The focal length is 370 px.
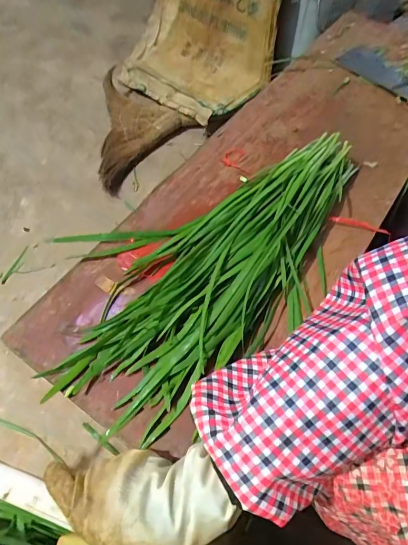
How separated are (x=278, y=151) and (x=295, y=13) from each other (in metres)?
1.348

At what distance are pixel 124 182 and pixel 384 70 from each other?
68.4cm

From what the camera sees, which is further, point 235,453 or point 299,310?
point 299,310

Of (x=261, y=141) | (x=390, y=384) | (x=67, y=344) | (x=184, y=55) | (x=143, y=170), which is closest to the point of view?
(x=390, y=384)

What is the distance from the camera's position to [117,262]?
1.457 ft

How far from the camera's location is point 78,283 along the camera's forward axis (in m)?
0.433

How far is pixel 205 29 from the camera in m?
1.581

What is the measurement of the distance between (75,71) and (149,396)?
141.4 cm

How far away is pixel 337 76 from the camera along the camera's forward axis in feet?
2.331

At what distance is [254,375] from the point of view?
1.046 ft

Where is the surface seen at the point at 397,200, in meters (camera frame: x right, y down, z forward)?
(0.267, -0.099, 0.513)

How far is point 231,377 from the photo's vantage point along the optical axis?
1.018 feet

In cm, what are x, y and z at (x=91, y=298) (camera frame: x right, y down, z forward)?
(-12.7, 3.0, 42.2)

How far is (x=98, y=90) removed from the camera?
4.719 ft

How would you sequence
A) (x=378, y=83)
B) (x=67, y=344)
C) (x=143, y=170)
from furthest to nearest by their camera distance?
(x=143, y=170) → (x=378, y=83) → (x=67, y=344)

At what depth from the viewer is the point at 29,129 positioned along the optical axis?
1190 mm

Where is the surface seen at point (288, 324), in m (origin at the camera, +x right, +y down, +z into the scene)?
(0.092, 0.057, 0.409)

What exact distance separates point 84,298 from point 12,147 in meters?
0.965

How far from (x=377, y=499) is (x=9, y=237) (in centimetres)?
92.7

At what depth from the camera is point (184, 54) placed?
57.30 inches

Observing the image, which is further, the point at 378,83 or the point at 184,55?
the point at 184,55

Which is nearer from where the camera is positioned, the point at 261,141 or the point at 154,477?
the point at 154,477

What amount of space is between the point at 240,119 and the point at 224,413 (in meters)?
0.504
